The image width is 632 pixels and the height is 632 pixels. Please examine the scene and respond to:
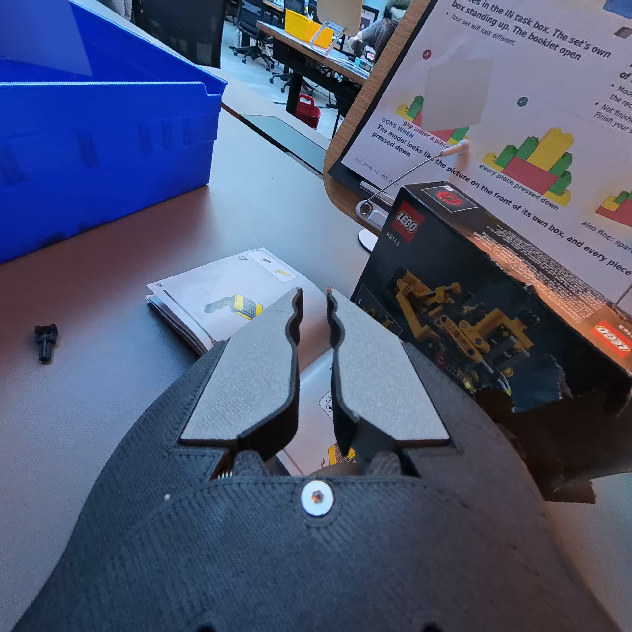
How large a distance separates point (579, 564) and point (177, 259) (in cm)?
36.3

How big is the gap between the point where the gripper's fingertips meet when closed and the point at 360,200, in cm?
15.0

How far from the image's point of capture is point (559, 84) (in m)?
0.193

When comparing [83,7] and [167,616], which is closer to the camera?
[167,616]

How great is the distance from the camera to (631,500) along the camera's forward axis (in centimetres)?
21.4

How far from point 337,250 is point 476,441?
273mm

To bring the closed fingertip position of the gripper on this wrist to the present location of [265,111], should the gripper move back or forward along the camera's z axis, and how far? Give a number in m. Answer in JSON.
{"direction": "forward", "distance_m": 0.411}

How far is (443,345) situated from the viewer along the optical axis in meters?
0.176

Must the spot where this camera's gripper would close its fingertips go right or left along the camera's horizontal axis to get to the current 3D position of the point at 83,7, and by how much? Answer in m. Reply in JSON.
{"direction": "left", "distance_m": 0.233}

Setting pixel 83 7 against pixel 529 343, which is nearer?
pixel 529 343

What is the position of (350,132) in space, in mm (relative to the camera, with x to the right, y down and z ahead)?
(33, -176, 254)

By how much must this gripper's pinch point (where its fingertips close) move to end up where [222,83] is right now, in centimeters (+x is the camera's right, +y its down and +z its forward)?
(-8.8, -20.5, 9.8)

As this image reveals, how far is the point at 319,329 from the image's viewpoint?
20.5 cm

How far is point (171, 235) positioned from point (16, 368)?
0.488 feet

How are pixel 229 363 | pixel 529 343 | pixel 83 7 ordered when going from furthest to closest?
pixel 83 7 → pixel 529 343 → pixel 229 363

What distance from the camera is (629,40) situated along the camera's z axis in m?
0.177

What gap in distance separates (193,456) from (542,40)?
33.0cm

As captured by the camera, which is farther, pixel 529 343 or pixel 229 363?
pixel 529 343

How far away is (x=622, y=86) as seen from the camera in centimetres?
18.1

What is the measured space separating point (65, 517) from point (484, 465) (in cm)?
16.8

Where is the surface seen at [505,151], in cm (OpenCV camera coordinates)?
(15.0, -13.0, 21.1)

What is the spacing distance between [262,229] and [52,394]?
22.3cm

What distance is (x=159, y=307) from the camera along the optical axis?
0.181m

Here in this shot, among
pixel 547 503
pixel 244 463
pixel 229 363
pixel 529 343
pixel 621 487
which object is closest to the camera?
pixel 244 463

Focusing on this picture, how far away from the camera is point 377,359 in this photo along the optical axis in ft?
0.288

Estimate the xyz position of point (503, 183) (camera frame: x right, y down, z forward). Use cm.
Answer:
(15.1, -10.7, 21.3)

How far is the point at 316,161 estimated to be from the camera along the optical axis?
0.475m
